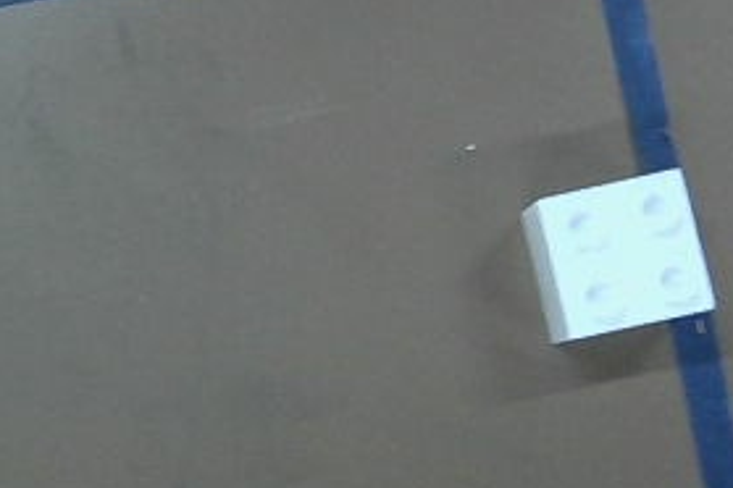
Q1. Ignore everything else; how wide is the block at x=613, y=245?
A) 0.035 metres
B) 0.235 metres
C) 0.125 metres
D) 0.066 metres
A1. A

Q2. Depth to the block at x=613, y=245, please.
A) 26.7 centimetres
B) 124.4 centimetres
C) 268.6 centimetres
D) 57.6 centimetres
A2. A

